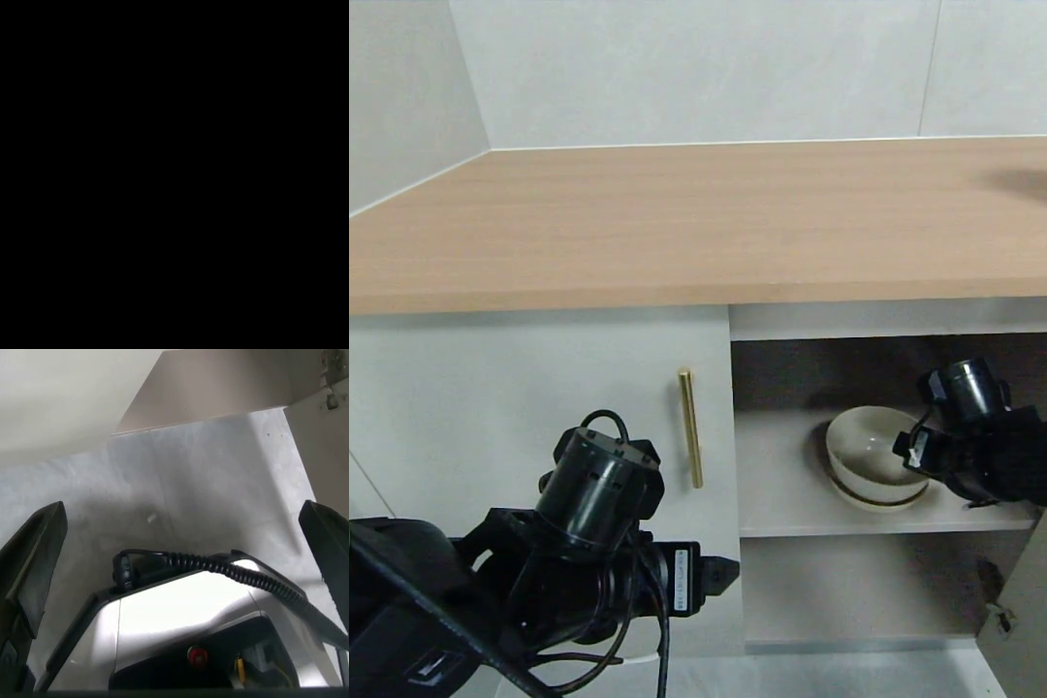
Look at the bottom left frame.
**depth from camera for the grey floor seen at (173, 465)
Give it in millimeters. Digits only.**
687

**How much distance separates the camera from point (177, 632), in millimeters? Digits only.**
452

**How far into the scene is point (148, 507), counting from the camera, in millimeters? Digits only.**
670

**Of point (276, 424) and point (134, 587), which lies nearer to the camera?**
point (134, 587)

**Depth-wise, which is further back, point (258, 591) or point (189, 463)?**
point (189, 463)

**Give me the range from the camera to point (206, 603). Give it in millimeters. Digits only.**
459

